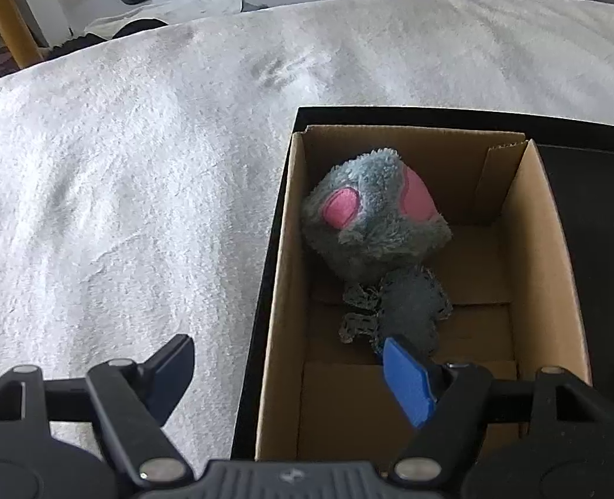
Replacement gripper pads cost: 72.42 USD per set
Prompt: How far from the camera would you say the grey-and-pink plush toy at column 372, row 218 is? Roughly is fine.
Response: Approximately 221 millimetres

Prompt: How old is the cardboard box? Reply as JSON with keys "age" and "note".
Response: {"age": null, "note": "can't tell the box's age from a photo"}

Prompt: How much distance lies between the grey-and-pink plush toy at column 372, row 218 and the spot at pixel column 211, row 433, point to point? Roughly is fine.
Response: Approximately 161 millimetres

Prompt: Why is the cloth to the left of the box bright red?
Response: It isn't red, the cloth left of the box is whitish-grey.

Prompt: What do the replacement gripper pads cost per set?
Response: They cost 72.42 USD per set.

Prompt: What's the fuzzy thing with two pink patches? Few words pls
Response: a plush toy

